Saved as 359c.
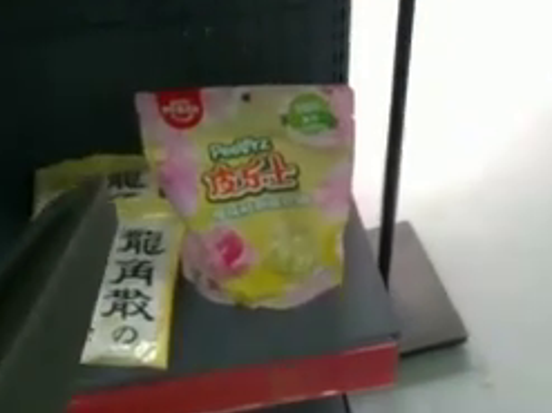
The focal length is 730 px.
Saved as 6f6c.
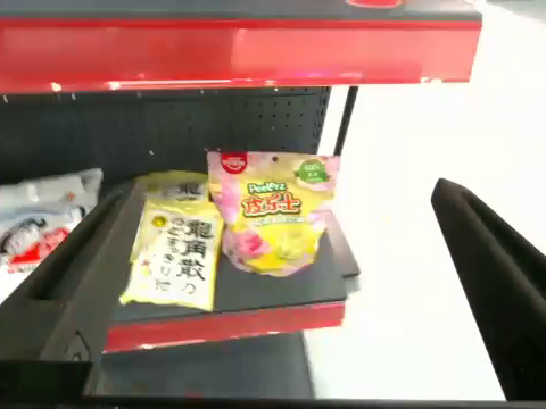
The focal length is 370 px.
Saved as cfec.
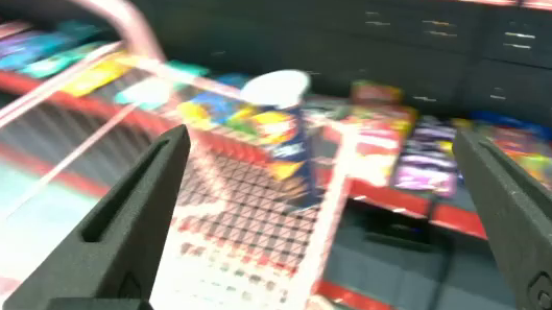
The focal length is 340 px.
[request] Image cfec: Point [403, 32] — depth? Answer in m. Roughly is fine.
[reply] The depth of point [403, 32] is 0.8 m.
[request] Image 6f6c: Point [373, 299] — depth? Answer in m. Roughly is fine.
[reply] The depth of point [373, 299] is 1.2 m.
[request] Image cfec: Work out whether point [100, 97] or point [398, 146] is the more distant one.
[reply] Between point [398, 146] and point [100, 97], the one that lies farther from the camera is point [100, 97].
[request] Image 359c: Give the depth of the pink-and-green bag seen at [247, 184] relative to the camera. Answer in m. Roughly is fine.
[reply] The image puts the pink-and-green bag seen at [247, 184] at a depth of 0.6 m.
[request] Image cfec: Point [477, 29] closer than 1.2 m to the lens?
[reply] yes
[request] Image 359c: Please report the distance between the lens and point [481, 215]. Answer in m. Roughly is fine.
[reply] The camera sees point [481, 215] at a depth of 1.5 m.
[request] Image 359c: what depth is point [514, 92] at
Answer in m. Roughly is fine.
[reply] The z-distance from the camera to point [514, 92] is 1.7 m.
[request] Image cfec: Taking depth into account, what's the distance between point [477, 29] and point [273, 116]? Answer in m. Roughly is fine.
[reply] A straight line from point [477, 29] to point [273, 116] would be 0.5 m long.
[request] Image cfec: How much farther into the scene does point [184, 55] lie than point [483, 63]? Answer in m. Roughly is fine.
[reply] Relative to the camera, point [184, 55] is deeper than point [483, 63] by 0.4 m.
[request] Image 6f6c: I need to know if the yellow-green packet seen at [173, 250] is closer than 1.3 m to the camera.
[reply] yes
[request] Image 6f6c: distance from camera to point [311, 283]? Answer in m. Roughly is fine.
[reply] The camera's distance to point [311, 283] comes out to 0.6 m.
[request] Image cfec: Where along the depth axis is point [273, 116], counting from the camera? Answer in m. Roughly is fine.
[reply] The depth at point [273, 116] is 0.4 m.
